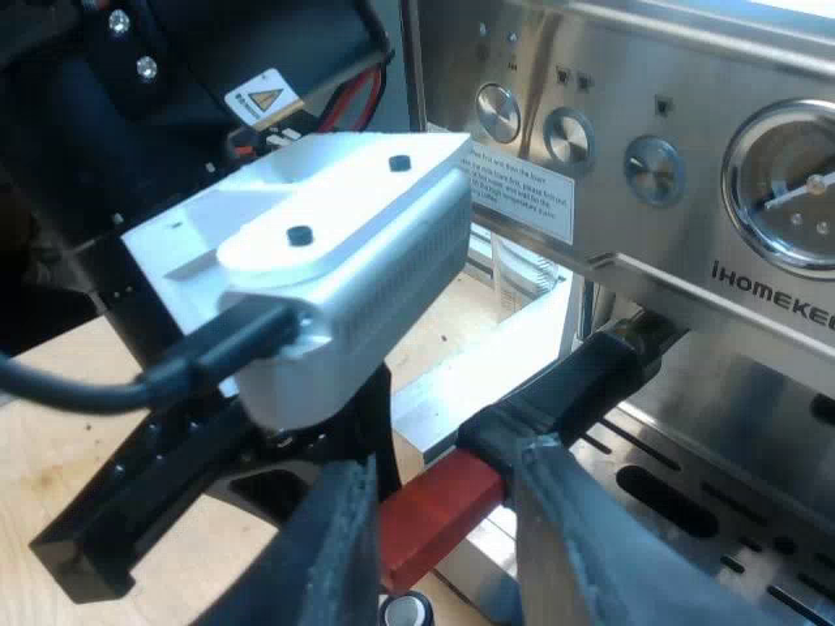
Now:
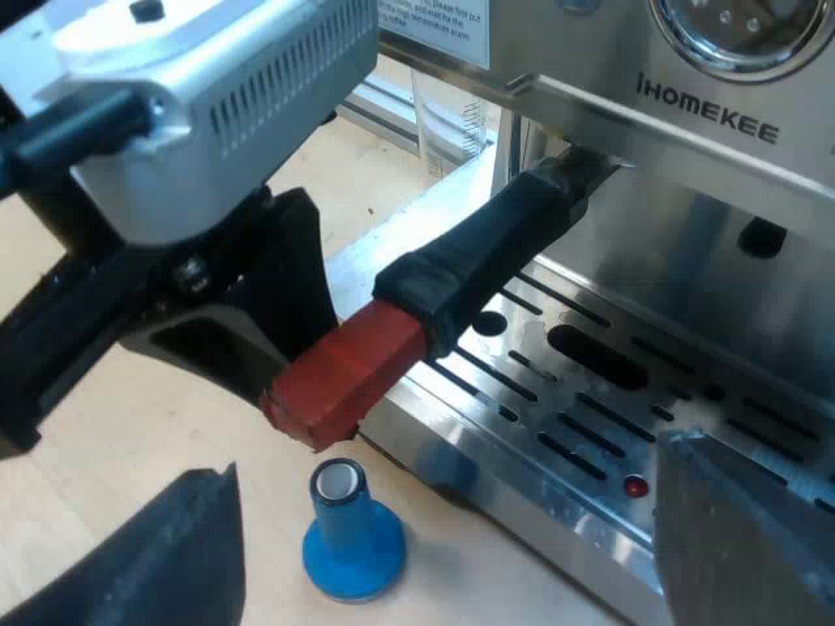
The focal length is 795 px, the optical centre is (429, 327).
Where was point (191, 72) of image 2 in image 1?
[335, 291]
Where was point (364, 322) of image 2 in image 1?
[446, 471]
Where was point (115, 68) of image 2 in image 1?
[271, 285]
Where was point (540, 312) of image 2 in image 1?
[609, 451]
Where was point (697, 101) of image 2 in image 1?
[770, 290]
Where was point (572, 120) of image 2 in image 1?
[649, 294]
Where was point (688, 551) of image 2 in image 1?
out of view
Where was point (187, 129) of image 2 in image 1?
[328, 338]
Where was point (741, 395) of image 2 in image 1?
[814, 551]
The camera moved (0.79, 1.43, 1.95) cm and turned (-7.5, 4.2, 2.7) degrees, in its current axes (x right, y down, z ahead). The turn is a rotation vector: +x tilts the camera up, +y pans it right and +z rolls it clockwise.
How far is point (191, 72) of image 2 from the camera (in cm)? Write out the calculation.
Same point in image 1: (335, 291)
Lens distortion: small
Without the rotation = (335, 291) rotated by (7.5, -4.2, -2.7) degrees = (269, 190)
Shift in y = 190 - 72 = 118 px
Pixels from centre = 190 - 327 = -137 px
Depth = (focal length · move down - pixels from centre · move ahead) / shift = (795 · 1.43 - (-137) · 1.95) / 118 = (1136.85 - (-267.15)) / 118 = 1404 / 118 = 11.9 cm
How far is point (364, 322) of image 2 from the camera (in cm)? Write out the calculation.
Same point in image 1: (446, 471)
Lens distortion: small
Without the rotation = (446, 471) rotated by (7.5, -4.2, -2.7) degrees = (392, 366)
Shift in y = 366 - 322 = 44 px
Pixels from centre = 366 - 327 = 39 px
Depth = (focal length · move down - pixels from centre · move ahead) / shift = (795 · 1.43 - 39 · 1.95) / 44 = (1136.85 - 76.05) / 44 = 1060.8 / 44 = 24.1 cm
